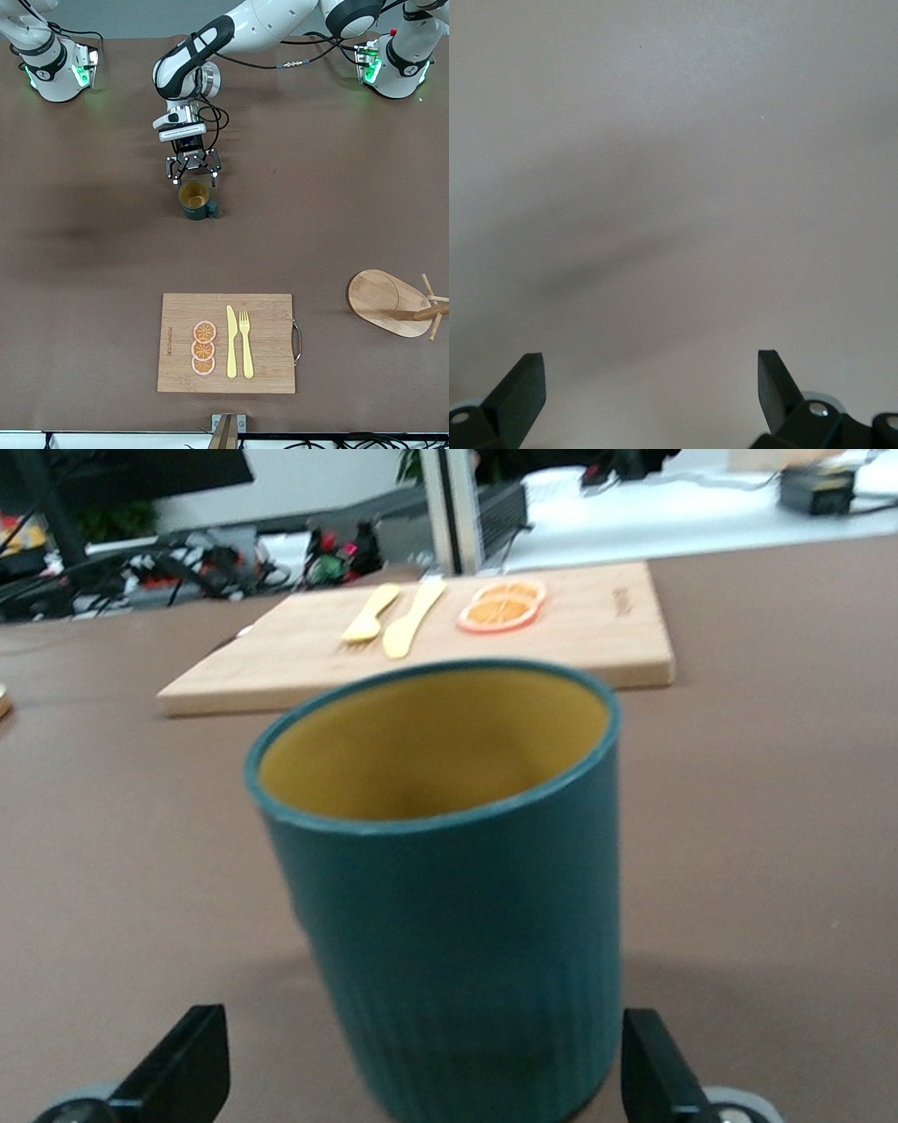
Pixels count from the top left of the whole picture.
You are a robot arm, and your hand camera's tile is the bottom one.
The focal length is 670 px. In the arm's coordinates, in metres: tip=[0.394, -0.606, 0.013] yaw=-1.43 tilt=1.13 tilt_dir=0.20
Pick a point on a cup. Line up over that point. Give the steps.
Cup: pixel (442, 890)
Where the gripper would land: (437, 1093)
Gap right in the picture ≈ 0.014 m
Gap up in the picture ≈ -0.015 m, after correcting for the viewing angle (in raw pixels, the point is above the landing spot)
Picture right, in the arm's axes = (cos(yaw), sin(yaw)) = (cos(-1.43), sin(-1.43)) = (0.140, -0.990)
Picture up, in the arm's axes = (-sin(yaw), cos(yaw)) = (0.990, 0.140)
Move = gap right × picture right + gap up × picture up = 0.014 × (0.140, -0.990) + (-0.015) × (0.990, 0.140) = (-0.013, -0.016) m
Target = tip + move = (0.394, -0.606) + (-0.013, -0.016) = (0.381, -0.622) m
Distance to move = √((-0.013)² + (-0.016)²) = 0.021 m
Lined up already (within 0.02 m)? 0.021 ≥ 0.02, so no
